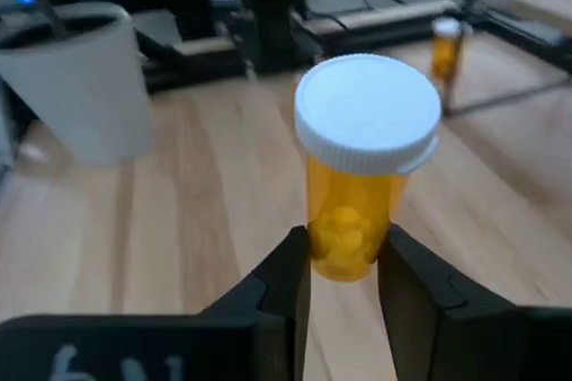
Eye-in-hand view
Query: What is the distance between the camera and the white cap at (x=365, y=144)? No need to be exact.
Result: Looks like 6 centimeters.
